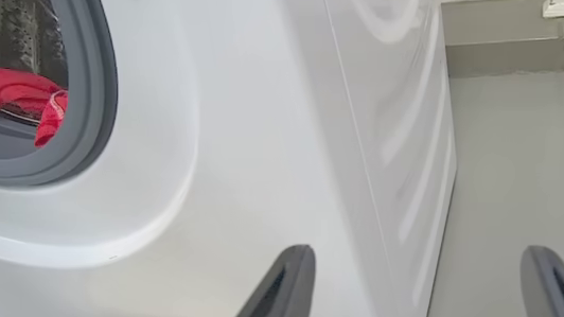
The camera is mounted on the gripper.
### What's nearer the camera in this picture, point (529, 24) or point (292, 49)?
point (292, 49)

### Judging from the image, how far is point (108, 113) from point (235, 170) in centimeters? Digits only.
10.7

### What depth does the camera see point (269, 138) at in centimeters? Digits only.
32.9

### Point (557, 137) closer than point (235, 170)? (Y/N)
N.

